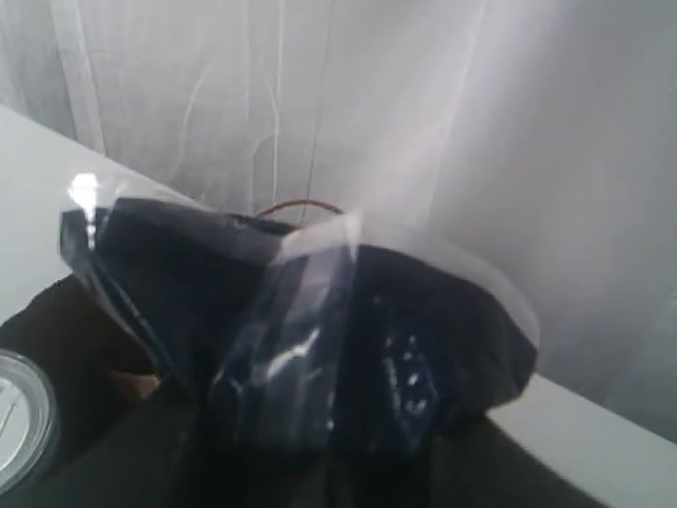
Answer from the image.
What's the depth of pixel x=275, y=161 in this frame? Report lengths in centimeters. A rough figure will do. around 83 centimeters
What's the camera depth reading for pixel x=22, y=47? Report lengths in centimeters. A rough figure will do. around 102 centimeters
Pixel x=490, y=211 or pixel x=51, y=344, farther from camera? pixel x=490, y=211
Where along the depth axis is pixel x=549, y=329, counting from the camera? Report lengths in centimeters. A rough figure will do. around 72 centimeters
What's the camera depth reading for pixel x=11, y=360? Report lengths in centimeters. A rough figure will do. around 28 centimeters
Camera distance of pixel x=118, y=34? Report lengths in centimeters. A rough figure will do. around 87 centimeters
